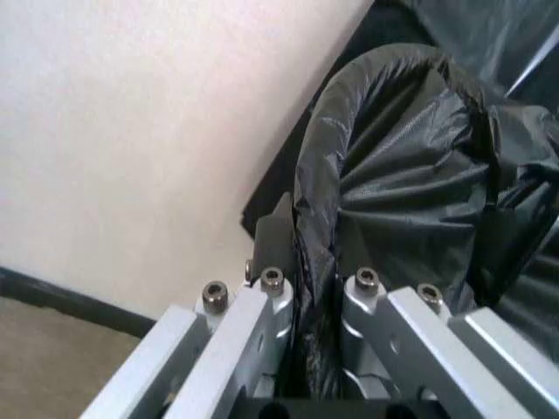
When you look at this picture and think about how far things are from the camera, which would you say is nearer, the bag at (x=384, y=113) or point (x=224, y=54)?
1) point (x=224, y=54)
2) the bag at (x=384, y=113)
2

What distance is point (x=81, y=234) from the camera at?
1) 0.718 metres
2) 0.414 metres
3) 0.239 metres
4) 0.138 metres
2

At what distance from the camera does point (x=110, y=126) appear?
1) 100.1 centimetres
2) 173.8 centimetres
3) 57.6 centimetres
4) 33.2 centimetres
4

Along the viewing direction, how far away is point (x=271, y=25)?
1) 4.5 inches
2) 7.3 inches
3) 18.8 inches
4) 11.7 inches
4

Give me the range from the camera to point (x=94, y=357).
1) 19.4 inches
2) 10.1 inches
1

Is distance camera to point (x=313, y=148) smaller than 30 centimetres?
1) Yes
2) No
1

